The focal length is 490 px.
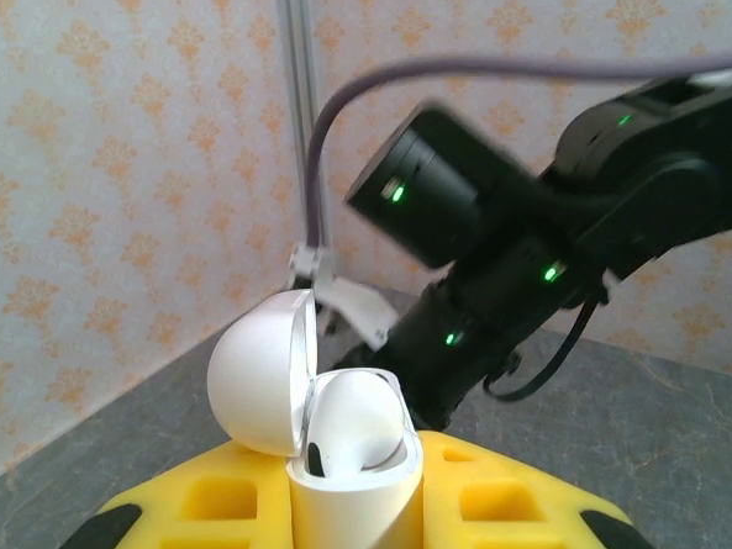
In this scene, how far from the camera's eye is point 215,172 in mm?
717

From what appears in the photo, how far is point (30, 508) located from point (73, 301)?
0.226m

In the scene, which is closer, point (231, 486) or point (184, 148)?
point (231, 486)

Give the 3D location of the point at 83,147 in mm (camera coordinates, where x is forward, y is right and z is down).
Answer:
(547, -326, -147)

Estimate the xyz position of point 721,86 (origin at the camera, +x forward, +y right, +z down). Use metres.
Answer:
(0.206, 0.149, -0.079)

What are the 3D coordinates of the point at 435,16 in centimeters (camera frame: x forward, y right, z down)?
(66.5, 9.5, -35.4)

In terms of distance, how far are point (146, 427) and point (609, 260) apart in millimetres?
543

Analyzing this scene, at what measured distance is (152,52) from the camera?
59.4cm

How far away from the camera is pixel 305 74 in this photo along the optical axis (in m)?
0.789

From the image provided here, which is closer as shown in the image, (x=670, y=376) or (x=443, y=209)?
(x=443, y=209)

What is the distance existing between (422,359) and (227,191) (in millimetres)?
572

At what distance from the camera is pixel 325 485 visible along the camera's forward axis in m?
0.066

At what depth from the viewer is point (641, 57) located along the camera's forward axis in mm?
565

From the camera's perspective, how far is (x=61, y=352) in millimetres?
572

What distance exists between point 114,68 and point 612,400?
70.3 cm

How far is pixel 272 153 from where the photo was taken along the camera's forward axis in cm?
80.8

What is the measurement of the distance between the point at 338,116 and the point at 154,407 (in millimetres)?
529

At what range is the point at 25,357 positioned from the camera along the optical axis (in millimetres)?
537

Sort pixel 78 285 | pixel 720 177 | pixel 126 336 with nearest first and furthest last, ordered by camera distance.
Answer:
pixel 720 177, pixel 78 285, pixel 126 336

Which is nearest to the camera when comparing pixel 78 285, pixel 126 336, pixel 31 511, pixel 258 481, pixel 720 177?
pixel 258 481

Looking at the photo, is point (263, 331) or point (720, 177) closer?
point (263, 331)

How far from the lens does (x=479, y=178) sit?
22.3 centimetres

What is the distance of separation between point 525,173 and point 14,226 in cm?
52.9
